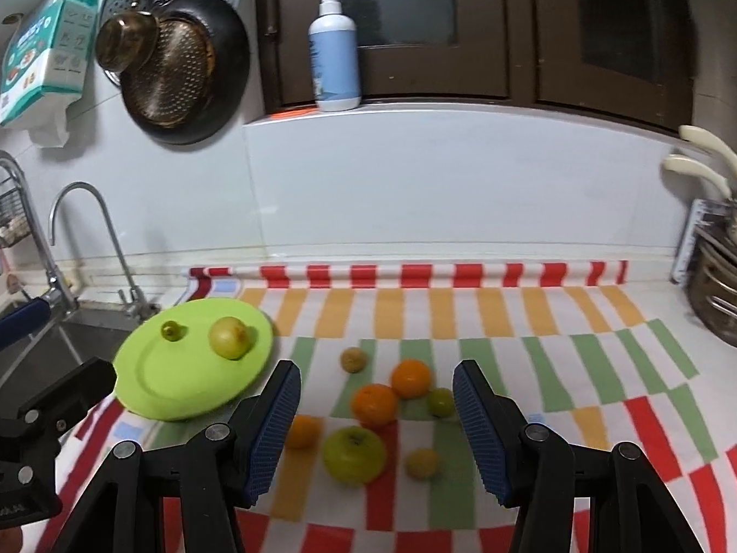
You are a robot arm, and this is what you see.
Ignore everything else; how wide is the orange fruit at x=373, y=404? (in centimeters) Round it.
Maybe 4 cm.
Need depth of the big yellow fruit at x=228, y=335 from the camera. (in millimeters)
Around 343 mm.
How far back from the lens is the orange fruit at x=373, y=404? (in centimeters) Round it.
Maybe 27 cm.
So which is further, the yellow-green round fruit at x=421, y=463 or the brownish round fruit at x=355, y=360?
The brownish round fruit is the farther one.
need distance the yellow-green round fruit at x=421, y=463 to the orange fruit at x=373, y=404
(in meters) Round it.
I get 0.07 m.
